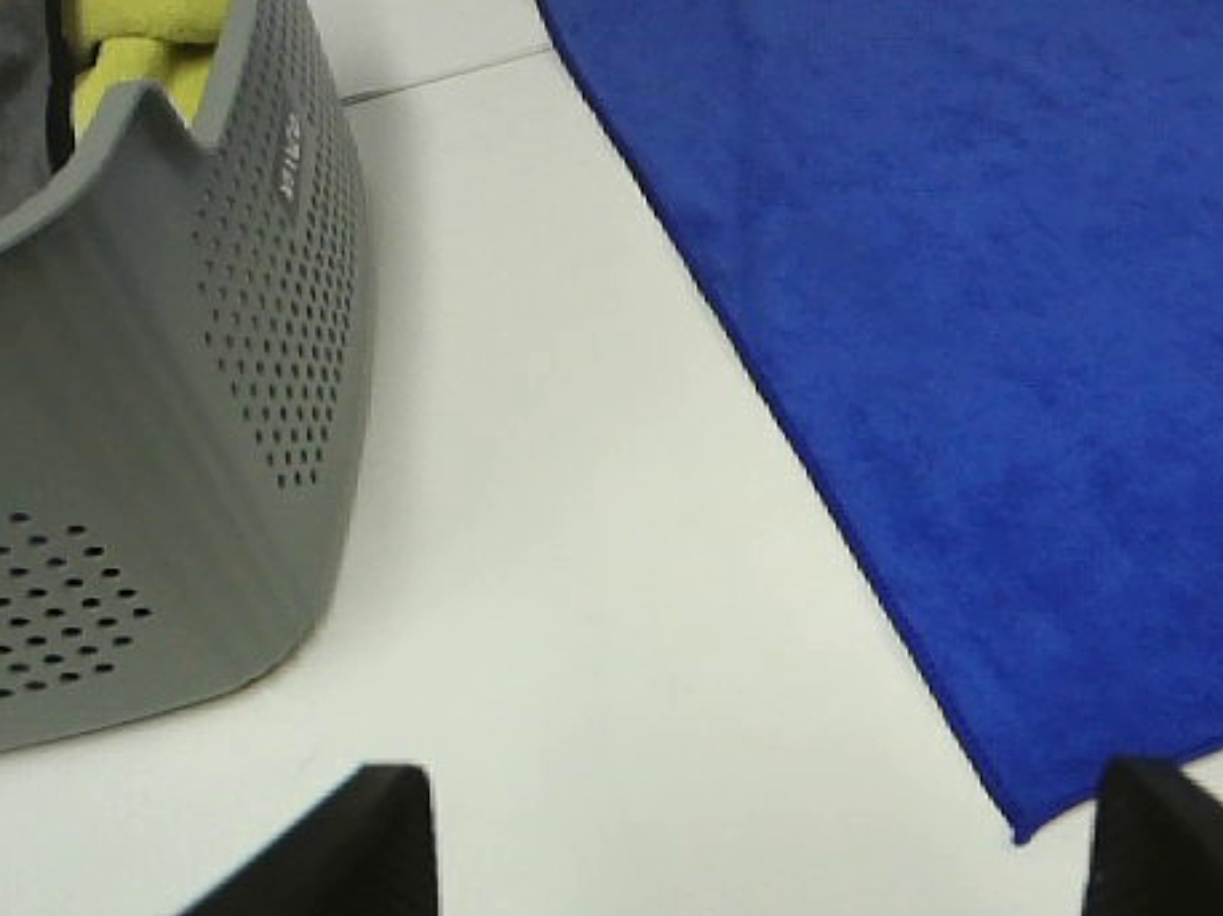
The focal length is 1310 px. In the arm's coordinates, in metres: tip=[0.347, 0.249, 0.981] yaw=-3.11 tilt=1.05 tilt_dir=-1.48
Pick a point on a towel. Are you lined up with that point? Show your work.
Towel: at (1168, 329)
Going straight down, the gripper lands: below the image
Gap right in the image ≈ 0.139 m
Gap up in the image ≈ 0.328 m
Image right, in the arm's axes = (cos(yaw), sin(yaw)) = (cos(-3.11), sin(-3.11)) = (-1.000, -0.032)
Image up, in the arm's axes = (-sin(yaw), cos(yaw)) = (0.032, -1.000)
Move = gap right · image right + gap up · image up = 0.139 · (-1.000, -0.032) + 0.328 · (0.032, -1.000) = (-0.129, -0.332) m
New position = tip + move = (0.347, 0.249) + (-0.129, -0.332) = (0.218, -0.083) m
Distance to move = √((-0.129)² + (-0.332)²) = 0.356 m
Lined up (within 0.02 m)? 0.356 ≥ 0.02, so no
